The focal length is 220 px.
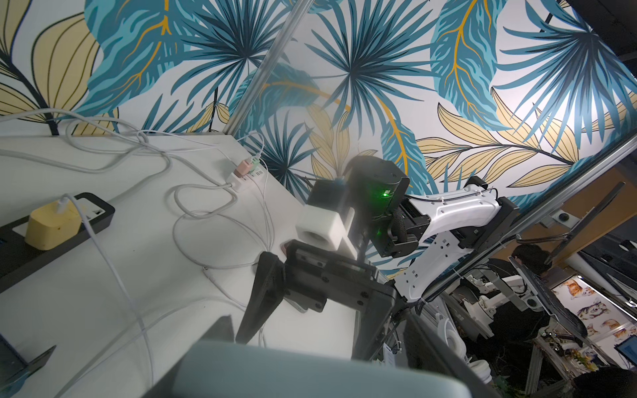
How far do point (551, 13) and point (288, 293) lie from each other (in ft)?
3.17

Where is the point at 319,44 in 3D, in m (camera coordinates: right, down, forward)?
(0.005, -0.502, 0.778)

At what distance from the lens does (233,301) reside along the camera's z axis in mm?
411

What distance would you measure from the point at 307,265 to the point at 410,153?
69.0 centimetres

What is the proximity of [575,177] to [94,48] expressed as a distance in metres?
1.26

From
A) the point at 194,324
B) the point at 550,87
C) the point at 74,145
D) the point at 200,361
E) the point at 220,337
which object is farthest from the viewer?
the point at 550,87

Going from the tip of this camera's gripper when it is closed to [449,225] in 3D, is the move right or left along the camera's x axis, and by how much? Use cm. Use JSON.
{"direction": "right", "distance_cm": 22.0}

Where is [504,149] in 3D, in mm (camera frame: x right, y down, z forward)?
(614, -150, 733)

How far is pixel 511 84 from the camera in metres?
0.68

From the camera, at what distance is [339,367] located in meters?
0.05

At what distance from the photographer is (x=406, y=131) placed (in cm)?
78.5

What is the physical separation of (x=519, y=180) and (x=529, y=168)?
42mm

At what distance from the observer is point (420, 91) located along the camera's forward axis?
742 mm

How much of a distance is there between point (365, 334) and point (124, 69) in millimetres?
611

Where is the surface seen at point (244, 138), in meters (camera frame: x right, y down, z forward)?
(-0.308, -0.232, 0.935)

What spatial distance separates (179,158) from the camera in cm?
57.7

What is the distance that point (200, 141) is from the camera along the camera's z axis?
721mm

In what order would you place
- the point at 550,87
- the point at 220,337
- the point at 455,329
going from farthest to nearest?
the point at 455,329 > the point at 550,87 > the point at 220,337

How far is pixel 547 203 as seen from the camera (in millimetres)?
727

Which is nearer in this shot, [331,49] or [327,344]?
[327,344]

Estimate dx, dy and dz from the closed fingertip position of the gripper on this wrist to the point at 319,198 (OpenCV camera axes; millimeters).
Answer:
(1, -50, 84)

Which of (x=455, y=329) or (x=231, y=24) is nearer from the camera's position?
(x=231, y=24)

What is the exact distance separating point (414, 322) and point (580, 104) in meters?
0.99

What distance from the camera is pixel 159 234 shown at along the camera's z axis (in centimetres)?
40.4

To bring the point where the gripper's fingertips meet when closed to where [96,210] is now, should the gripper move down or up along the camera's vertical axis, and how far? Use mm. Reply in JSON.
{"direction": "up", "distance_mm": 33}

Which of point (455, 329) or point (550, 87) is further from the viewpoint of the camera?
point (455, 329)

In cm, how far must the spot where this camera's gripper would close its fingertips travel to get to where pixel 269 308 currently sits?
16.5
